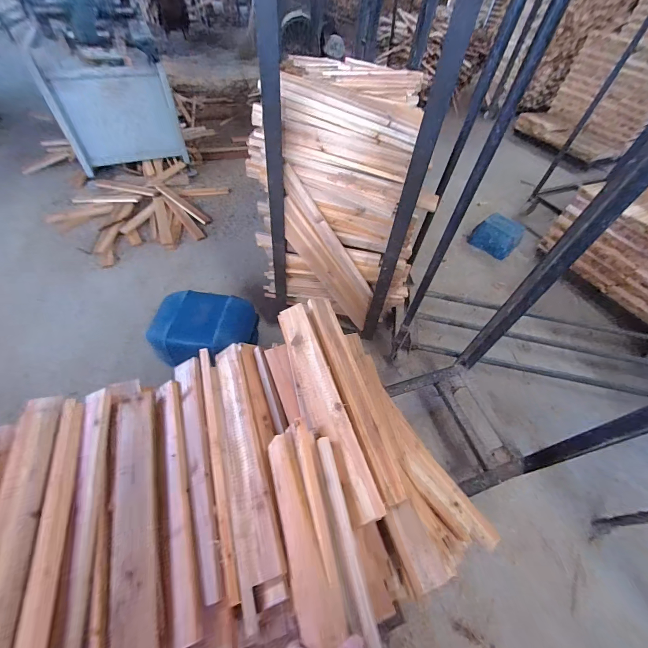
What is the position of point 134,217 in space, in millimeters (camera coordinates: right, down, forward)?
(-1287, -719, 2045)

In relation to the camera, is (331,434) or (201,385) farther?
(201,385)

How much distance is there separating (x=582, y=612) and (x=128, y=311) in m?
2.29

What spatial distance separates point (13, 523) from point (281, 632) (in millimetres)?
543

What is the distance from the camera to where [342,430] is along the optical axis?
0.60m

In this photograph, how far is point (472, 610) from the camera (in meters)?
0.99

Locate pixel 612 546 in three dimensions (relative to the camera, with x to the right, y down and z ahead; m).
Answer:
(1.077, 0.830, 1.126)

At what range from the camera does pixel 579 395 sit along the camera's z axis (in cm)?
148.5

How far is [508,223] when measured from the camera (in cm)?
216.1

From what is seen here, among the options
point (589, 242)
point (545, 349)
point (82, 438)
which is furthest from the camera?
point (545, 349)

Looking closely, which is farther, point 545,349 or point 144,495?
point 545,349

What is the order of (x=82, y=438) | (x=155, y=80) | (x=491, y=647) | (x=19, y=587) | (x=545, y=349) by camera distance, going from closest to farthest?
(x=19, y=587) → (x=82, y=438) → (x=491, y=647) → (x=545, y=349) → (x=155, y=80)

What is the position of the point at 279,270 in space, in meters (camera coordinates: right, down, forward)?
(-0.186, -0.222, 1.252)

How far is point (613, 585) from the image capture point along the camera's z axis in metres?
1.04

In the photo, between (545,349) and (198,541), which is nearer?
(198,541)

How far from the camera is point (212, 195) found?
93.82 inches

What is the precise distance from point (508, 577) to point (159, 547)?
1163 millimetres

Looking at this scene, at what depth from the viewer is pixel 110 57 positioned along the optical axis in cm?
188.2

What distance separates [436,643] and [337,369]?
3.066 ft

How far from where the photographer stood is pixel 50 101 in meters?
1.86

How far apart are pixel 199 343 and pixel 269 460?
780 mm

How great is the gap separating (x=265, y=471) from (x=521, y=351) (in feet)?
5.54

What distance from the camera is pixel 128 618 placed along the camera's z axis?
1.616 ft
